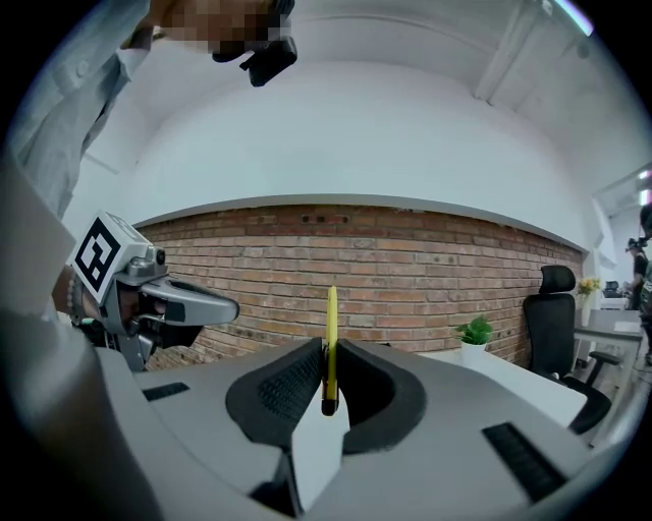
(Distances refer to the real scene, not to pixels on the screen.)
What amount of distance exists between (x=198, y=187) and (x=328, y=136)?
791 mm

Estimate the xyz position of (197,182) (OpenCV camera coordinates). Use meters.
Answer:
(-0.792, -0.477, 0.694)

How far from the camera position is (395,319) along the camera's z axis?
2.121 ft

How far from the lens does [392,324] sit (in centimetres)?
64.4

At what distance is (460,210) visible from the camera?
59.0 centimetres

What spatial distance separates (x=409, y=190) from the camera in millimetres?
579

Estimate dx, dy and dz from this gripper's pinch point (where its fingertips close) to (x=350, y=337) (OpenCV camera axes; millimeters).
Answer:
(106, 290, 545)

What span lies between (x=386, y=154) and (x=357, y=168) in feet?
0.573

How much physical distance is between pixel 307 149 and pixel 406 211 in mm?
585

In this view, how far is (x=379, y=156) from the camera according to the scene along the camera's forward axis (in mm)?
612

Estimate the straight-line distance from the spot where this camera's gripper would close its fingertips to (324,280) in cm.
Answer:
59.6

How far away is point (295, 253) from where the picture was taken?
2.406ft

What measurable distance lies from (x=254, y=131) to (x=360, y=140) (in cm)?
60.9

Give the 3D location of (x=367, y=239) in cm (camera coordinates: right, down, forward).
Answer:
(18.2, -10.6, 71.3)

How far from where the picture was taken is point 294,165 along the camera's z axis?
2.086 ft

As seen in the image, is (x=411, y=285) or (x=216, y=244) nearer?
(x=411, y=285)

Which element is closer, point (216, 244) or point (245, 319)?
point (245, 319)

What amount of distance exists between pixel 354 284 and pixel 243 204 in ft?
2.241

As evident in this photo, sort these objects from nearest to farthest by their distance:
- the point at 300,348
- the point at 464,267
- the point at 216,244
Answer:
the point at 300,348 → the point at 464,267 → the point at 216,244

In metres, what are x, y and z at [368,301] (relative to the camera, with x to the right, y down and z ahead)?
(0.177, 0.180, 0.669)

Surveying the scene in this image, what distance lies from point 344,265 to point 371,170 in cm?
44.4

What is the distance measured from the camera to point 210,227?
816 millimetres

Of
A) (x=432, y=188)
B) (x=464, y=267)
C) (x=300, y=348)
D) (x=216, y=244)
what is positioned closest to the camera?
(x=300, y=348)

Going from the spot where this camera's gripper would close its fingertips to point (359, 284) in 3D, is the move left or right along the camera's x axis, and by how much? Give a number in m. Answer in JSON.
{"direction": "right", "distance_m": 0.144}

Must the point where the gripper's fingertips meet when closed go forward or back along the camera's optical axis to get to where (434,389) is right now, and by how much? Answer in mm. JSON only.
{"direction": "back", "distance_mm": 68}

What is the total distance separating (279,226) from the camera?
764 millimetres

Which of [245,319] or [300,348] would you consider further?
[245,319]
